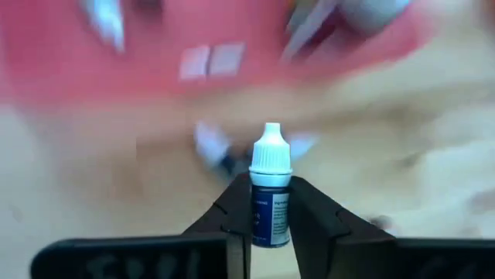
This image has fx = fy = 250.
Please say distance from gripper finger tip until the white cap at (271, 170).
~22 mm
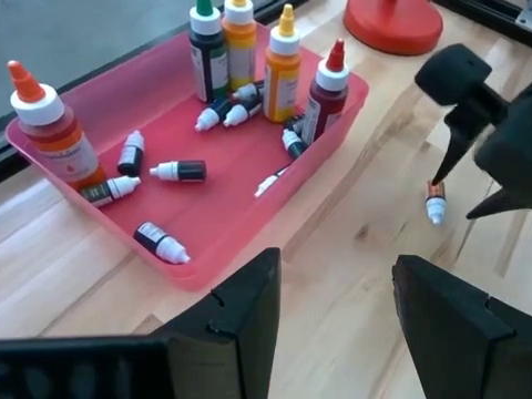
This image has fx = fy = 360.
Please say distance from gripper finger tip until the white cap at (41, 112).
~244 mm
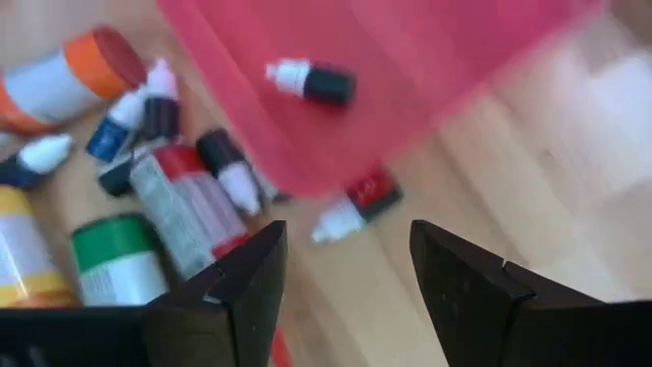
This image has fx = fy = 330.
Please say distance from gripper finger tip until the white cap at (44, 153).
~192 mm
